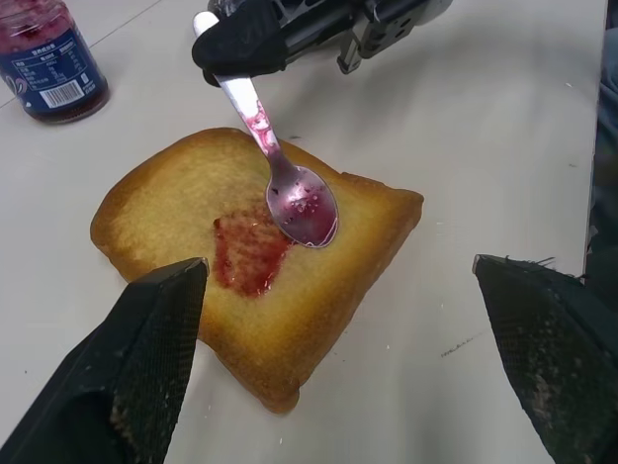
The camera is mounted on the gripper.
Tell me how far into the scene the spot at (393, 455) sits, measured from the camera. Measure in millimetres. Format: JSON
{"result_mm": 137}
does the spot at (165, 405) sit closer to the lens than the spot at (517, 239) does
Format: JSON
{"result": true}
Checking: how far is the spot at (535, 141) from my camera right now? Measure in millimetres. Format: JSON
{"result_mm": 229}
